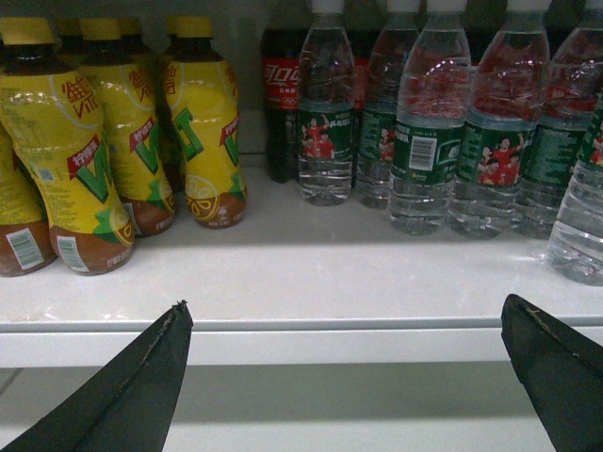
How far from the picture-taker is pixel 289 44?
42.1cm

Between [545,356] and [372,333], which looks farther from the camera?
[372,333]

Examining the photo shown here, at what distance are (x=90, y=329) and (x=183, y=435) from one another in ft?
0.838

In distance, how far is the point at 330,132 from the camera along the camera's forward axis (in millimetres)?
409

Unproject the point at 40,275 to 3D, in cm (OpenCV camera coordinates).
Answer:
(-24.1, 3.5, 33.4)

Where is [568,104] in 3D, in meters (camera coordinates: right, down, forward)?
(0.224, -0.116, 0.328)

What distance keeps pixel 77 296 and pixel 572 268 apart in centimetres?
42.3

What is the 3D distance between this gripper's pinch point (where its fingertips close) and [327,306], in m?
0.209

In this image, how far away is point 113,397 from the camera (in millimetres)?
66

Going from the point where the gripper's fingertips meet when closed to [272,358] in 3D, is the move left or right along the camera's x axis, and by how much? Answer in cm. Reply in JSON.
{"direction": "left", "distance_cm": 3.9}

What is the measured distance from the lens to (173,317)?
0.291 ft

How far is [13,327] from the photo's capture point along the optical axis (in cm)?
28.4

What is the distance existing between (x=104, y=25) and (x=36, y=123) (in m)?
0.108

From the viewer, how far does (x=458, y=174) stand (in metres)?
0.374

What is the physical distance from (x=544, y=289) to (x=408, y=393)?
0.888 ft

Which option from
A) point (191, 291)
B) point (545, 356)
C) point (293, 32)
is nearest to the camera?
point (545, 356)

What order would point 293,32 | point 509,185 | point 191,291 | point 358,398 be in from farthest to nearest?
point 358,398 > point 293,32 > point 509,185 > point 191,291

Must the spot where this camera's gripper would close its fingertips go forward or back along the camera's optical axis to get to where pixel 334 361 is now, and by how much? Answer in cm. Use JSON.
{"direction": "forward", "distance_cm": 19.7}

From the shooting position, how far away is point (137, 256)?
1.191 feet

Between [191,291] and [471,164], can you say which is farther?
[471,164]

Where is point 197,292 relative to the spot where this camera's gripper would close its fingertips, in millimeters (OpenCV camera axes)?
(-106, 25, 220)

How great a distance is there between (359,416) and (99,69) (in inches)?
18.85

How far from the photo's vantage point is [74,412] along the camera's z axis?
0.208ft

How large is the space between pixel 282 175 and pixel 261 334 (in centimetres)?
27.5

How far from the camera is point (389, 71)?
376 millimetres

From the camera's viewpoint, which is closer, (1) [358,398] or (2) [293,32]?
(2) [293,32]

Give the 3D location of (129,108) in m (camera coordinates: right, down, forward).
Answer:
(-0.155, -0.109, 0.320)
